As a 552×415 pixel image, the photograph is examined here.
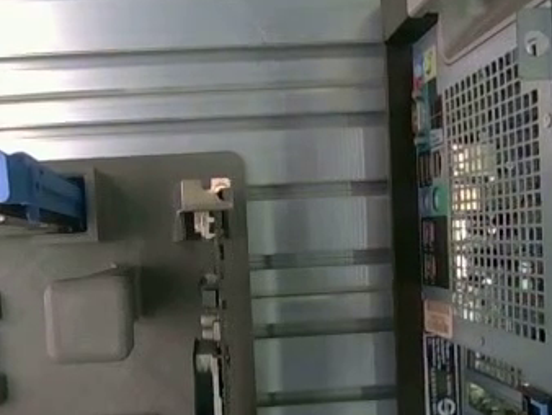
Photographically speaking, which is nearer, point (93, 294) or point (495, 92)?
point (93, 294)

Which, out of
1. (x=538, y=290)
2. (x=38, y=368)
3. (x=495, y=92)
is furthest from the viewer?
(x=38, y=368)

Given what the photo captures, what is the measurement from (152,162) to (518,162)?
0.193m

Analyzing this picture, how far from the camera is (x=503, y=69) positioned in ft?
0.877

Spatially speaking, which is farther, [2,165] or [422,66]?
[422,66]

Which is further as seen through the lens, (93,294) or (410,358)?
(410,358)

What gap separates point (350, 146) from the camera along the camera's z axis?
37.9 centimetres

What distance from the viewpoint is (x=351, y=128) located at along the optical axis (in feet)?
1.246

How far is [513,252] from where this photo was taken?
0.857 feet

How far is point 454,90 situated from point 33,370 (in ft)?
0.868

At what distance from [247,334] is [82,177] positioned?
127 mm

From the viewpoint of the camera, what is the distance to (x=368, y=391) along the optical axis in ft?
1.222

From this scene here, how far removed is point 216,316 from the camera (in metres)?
0.286

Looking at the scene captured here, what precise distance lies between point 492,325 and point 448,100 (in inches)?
4.42

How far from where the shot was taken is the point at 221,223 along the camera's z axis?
0.290 metres

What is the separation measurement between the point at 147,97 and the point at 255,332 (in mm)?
148

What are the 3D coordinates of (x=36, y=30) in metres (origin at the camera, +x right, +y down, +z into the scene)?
(-0.136, -0.101, 0.364)

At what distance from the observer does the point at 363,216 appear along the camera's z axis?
37.8cm

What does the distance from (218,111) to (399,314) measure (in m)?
0.153

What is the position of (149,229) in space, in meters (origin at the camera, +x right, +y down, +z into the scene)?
(-0.071, 0.013, 0.358)

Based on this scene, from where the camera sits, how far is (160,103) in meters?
0.369

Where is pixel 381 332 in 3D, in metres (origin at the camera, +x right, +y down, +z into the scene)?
(0.061, 0.073, 0.375)

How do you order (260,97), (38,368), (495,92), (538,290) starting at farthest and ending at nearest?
(260,97)
(38,368)
(495,92)
(538,290)
